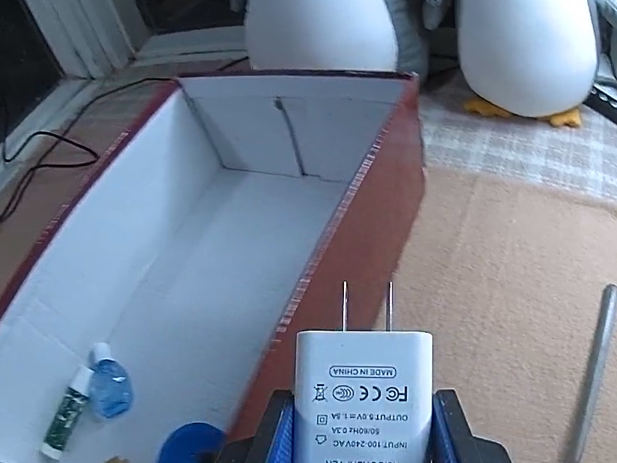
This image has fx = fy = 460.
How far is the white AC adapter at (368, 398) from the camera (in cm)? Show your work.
Real span ≈ 3.3 cm
Opposite edges: (294, 397), (431, 399)
Span in the image = √((431 − 294)² + (399 − 397)²) = 137 px
Depth = focal length × real span / span in the image = 460 × 3.3 / 137 = 11.1 cm
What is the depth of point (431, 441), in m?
0.11
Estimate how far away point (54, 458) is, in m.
0.25
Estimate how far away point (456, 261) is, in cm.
30.0
